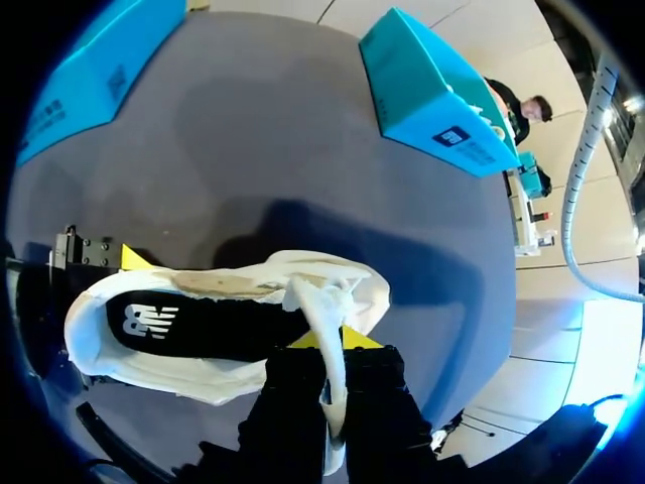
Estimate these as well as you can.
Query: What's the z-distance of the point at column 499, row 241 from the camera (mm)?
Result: Approx. 506 millimetres
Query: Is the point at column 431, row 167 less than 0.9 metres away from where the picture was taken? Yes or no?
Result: Yes
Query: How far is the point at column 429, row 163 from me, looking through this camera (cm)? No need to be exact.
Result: Approx. 35 centimetres
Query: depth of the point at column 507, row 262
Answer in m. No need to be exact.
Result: Approx. 0.54 metres
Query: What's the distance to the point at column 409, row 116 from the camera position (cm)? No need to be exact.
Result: Approx. 25 centimetres
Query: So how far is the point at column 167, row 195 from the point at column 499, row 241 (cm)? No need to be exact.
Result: Approx. 75 centimetres
